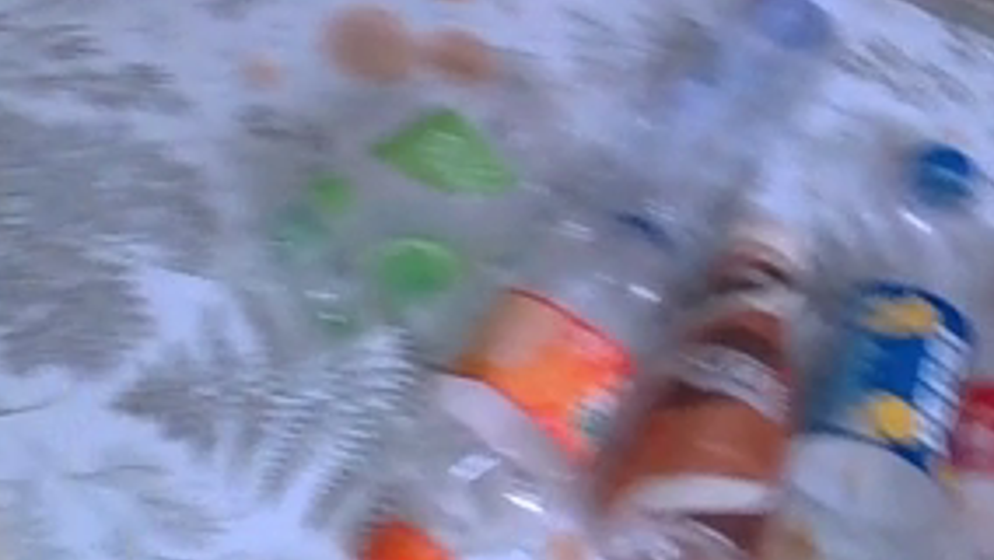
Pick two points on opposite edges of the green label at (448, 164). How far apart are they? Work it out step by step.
Physical size: about 3.7 cm
Endpoints: (406, 123), (478, 194)
Apparent size = sqrt((478 - 406)^2 + (194 - 123)^2) = 101 px
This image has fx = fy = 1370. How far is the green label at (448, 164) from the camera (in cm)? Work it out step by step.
Depth = focal length * physical size / apparent size = 1370 * 3.7 / 101 = 50.2 cm
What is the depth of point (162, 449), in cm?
46.8
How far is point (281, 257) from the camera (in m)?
0.519
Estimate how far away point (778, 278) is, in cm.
55.1
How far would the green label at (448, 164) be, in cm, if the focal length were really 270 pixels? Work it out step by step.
Depth = focal length * physical size / apparent size = 270 * 3.7 / 101 = 9.9 cm
